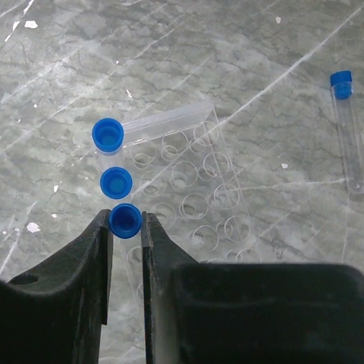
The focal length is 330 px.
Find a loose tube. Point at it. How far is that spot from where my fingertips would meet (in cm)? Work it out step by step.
Where the fingertips would meet: pixel (128, 222), depth: about 14.9 cm
Loose tube: pixel (351, 139), depth: about 22.4 cm
Ahead = object depth - fingertip depth = 22.4 - 14.9 = 7.5 cm
Right of the fingertips: about 15.0 cm
Down from the fingertips: about -4.7 cm
Distance = sqrt(ahead^2 + right^2 + down^2) = sqrt(7.5^2 + 15.0^2 + (-4.7)^2) = 17.4 cm
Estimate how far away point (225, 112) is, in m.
0.227
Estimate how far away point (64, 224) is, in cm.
21.2
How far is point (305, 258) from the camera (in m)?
0.215
